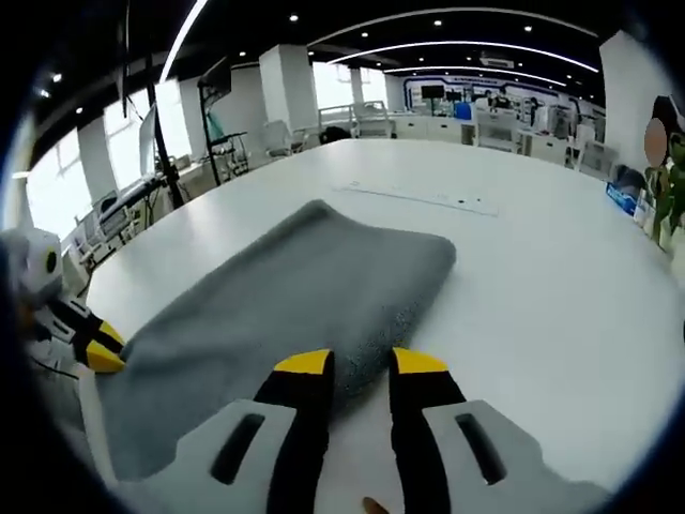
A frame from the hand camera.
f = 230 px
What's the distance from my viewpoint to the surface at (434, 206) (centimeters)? 30.4 centimeters from the camera.
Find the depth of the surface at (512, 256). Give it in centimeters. I'd estimate 19.6 centimeters.
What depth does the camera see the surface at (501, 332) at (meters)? 0.132 meters, roughly.
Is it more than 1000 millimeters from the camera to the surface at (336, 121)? Yes
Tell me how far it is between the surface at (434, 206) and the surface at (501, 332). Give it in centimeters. Around 21.1 centimeters.
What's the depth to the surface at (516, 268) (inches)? About 7.1 inches.
